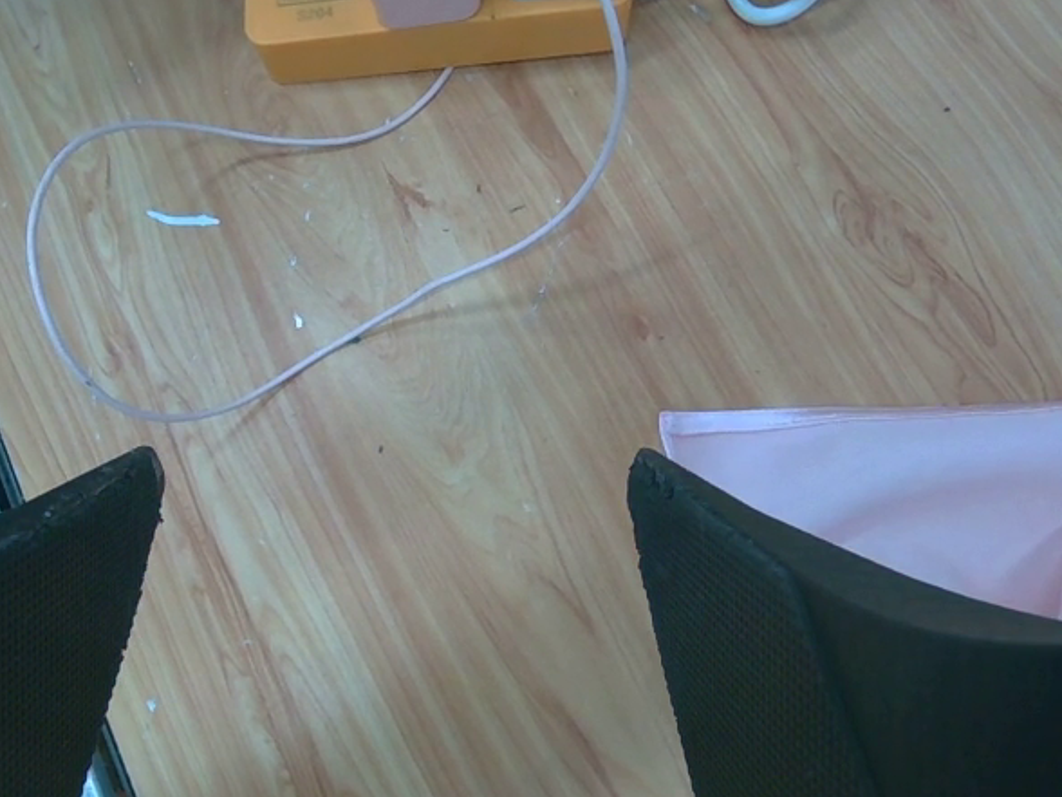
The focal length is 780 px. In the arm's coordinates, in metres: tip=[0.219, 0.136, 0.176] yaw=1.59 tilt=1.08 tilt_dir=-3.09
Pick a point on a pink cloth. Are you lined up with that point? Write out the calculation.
Pink cloth: at (1023, 505)
Going straight down, the gripper lands at: (433, 500)
Offset right in the picture ≈ 0.216 m
Offset up in the picture ≈ -0.003 m
Picture right, in the arm's axes = (cos(yaw), sin(yaw)) = (cos(1.59), sin(1.59)) = (-0.019, 1.000)
Picture up, in the arm's axes = (-sin(yaw), cos(yaw)) = (-1.000, -0.019)
Move = offset right × picture right + offset up × picture up = 0.216 × (-0.019, 1.000) + (-0.003) × (-1.000, -0.019) = (-0.001, 0.216) m
New position = tip + move = (0.219, 0.136) + (-0.001, 0.216) = (0.218, 0.352) m
Distance to move = √((-0.001)² + 0.216²) = 0.216 m
Lined up (within 0.02 m)? 0.216 ≥ 0.02, so no
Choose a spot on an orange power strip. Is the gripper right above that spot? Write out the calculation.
Orange power strip: at (320, 37)
Going straight down, the gripper lands at: (433, 500)
Offset right in the picture ≈ -0.044 m
Offset up in the picture ≈ 0.186 m
Picture right, in the arm's axes = (cos(yaw), sin(yaw)) = (cos(1.59), sin(1.59)) = (-0.019, 1.000)
Picture up, in the arm's axes = (-sin(yaw), cos(yaw)) = (-1.000, -0.019)
Move = offset right × picture right + offset up × picture up = -0.044 × (-0.019, 1.000) + 0.186 × (-1.000, -0.019) = (-0.185, -0.048) m
New position = tip + move = (0.219, 0.136) + (-0.185, -0.048) = (0.034, 0.088) m
Distance to move = √((-0.185)² + (-0.048)²) = 0.191 m
Lined up (within 0.02 m)? 0.191 ≥ 0.02, so no
